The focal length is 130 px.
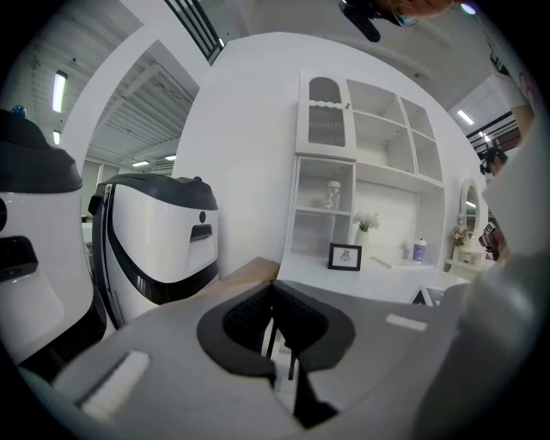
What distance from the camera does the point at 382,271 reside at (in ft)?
1.61

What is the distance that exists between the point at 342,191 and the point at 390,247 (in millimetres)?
576

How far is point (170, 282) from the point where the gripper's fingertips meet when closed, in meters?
0.50

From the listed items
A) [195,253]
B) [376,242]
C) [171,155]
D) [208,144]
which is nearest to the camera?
[195,253]

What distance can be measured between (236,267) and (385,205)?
1.14 metres

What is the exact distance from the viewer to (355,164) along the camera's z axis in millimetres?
537

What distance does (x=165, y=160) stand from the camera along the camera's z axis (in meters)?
3.10

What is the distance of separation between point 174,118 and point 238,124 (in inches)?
83.92

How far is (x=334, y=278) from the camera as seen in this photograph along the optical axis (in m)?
0.43

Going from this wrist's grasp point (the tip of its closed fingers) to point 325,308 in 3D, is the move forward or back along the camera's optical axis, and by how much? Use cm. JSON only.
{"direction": "back", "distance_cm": 4.7}

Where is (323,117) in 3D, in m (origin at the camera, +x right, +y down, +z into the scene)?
(0.258, -0.524, 0.549)

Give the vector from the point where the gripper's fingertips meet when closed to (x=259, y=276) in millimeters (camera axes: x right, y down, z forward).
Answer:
(-73, 219, 463)

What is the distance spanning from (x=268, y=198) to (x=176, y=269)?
2.100 feet

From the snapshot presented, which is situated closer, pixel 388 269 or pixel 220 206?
pixel 388 269

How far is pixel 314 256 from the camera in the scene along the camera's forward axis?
2.229 ft

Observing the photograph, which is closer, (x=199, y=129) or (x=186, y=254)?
(x=186, y=254)

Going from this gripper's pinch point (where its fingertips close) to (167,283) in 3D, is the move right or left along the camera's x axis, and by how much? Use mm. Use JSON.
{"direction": "left", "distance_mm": 397}

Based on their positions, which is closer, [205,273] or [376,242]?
[205,273]

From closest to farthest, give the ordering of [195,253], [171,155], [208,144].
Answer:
[195,253] < [208,144] < [171,155]

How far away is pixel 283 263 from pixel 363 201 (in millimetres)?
666

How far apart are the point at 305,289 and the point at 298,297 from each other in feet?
0.05

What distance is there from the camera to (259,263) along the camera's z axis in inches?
29.11

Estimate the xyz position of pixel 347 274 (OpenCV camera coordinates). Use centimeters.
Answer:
(30.2, 23.2, 46.5)

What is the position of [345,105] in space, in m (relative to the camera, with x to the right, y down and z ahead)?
(0.391, -0.622, 0.524)

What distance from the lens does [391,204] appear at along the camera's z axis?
2.363 ft

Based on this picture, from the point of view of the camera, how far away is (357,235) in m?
0.61

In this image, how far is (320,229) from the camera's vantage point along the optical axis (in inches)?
31.62
